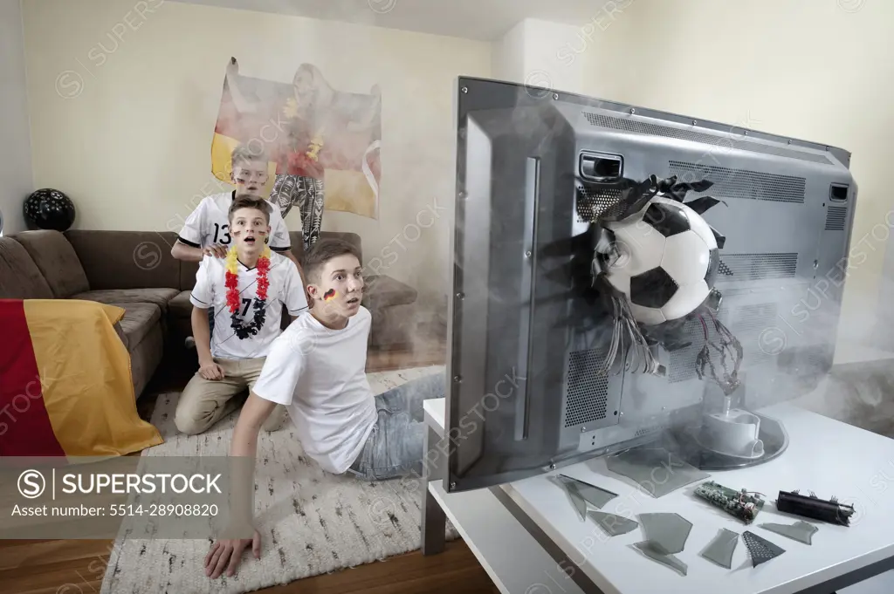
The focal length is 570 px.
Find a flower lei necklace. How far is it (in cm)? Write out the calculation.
Pixel: (234, 293)
Opposite edges: (235, 247), (244, 339)
Apparent span = sqrt((244 - 235)**2 + (339 - 247)**2) = 92 px
Actual span ~ 43.1 cm
Depth = focal length * actual span / apparent span = 570 * 43.1 / 92 = 267.0 cm
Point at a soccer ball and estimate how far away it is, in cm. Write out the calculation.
Pixel: (663, 261)
Opposite edges: (659, 324), (667, 198)
Apparent span = sqrt((667 - 659)**2 + (324 - 198)**2) = 126 px
Actual span ~ 18.7 cm
Depth = focal length * actual span / apparent span = 570 * 18.7 / 126 = 84.6 cm
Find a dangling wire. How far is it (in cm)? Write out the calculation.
Pixel: (724, 351)
Opposite edges: (709, 309), (728, 395)
Apparent span = sqrt((728 - 709)**2 + (395 - 309)**2) = 88 px
Actual span ~ 16.1 cm
Depth = focal length * actual span / apparent span = 570 * 16.1 / 88 = 104.3 cm
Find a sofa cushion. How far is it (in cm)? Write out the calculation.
Pixel: (126, 258)
Opposite edges: (74, 250), (179, 266)
Apparent span = sqrt((179 - 74)**2 + (266 - 250)**2) = 106 px
Actual span ~ 72.7 cm
Depth = focal length * actual span / apparent span = 570 * 72.7 / 106 = 390.9 cm
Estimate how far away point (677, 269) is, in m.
0.84
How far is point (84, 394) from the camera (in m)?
2.16
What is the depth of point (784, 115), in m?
2.44
